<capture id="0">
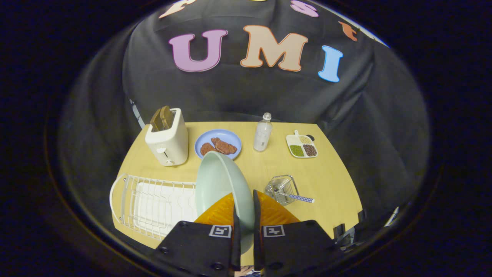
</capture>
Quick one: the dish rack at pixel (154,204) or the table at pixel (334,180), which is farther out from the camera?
The table
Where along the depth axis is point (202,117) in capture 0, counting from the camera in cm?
Approximately 80.2 cm
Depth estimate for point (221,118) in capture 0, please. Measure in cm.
Approximately 82.6 cm
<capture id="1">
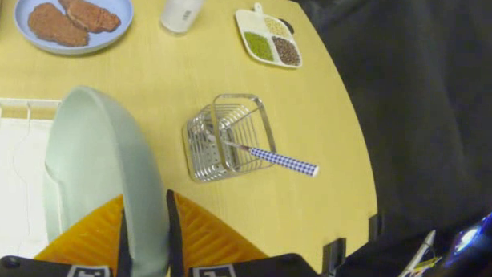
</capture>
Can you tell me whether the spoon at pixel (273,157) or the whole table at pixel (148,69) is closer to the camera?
The spoon
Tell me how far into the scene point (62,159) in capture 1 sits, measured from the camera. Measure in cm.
Approximately 20.4 cm
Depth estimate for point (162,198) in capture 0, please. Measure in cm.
Approximately 33.6 cm
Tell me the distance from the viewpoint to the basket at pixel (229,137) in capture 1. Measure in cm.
Approximately 39.3 cm
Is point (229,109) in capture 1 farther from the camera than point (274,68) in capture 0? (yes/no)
No
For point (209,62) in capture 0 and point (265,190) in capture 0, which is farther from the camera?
Point (209,62) in capture 0
